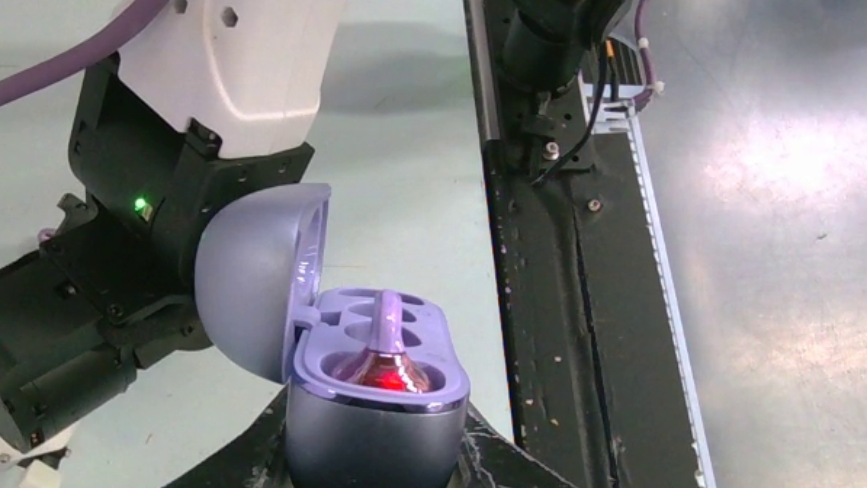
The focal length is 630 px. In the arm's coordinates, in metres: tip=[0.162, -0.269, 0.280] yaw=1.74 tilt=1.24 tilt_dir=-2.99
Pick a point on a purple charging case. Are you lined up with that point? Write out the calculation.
Purple charging case: at (372, 439)
Going straight down, the gripper lands at: (376, 397)
Gap right in the picture ≈ -0.003 m
Gap up in the picture ≈ -0.021 m
Picture right, in the arm's axes = (cos(yaw), sin(yaw)) = (cos(1.74), sin(1.74)) = (-0.168, 0.986)
Picture up, in the arm's axes = (-sin(yaw), cos(yaw)) = (-0.986, -0.168)
Move = gap right × picture right + gap up × picture up = -0.003 × (-0.168, 0.986) + (-0.021) × (-0.986, -0.168) = (0.021, 0.001) m
New position = tip + move = (0.162, -0.269) + (0.021, 0.001) = (0.183, -0.268) m
Length of the move = √(0.021² + 0.001²) = 0.021 m
Lined up (within 0.02 m)? 0.021 ≥ 0.02, so no
